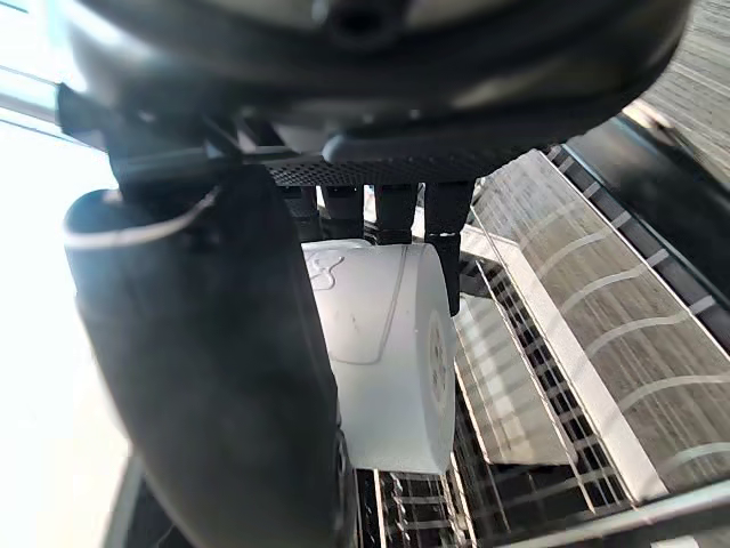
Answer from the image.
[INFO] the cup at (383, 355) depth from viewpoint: 3.5 in
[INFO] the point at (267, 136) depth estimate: 2.3 in
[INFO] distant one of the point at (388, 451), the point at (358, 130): the point at (388, 451)
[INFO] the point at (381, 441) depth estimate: 3.6 in
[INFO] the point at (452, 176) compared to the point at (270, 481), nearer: the point at (270, 481)
